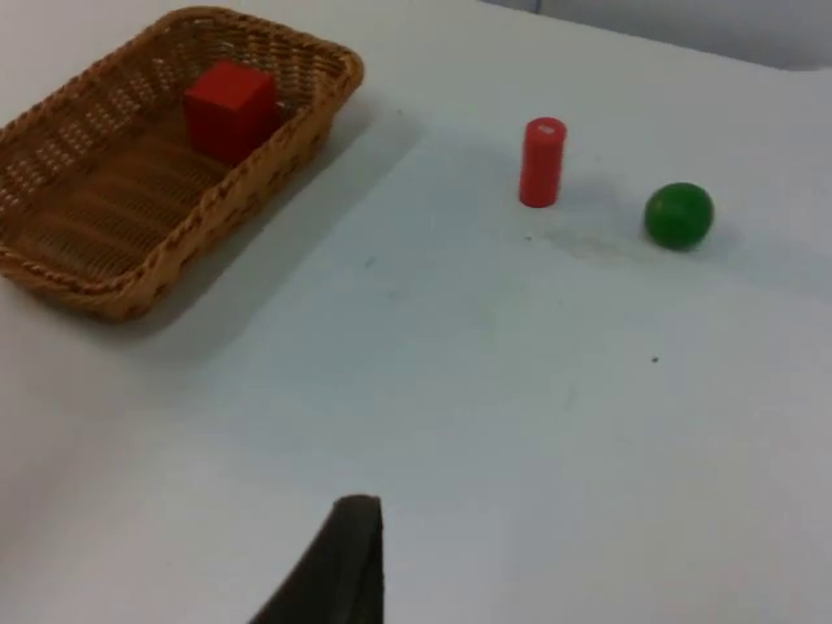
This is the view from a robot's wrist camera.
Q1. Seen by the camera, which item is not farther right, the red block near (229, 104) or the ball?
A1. The red block

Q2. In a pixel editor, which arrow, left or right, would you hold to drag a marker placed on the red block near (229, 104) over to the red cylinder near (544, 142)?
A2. Right

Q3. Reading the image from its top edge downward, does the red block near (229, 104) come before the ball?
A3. Yes

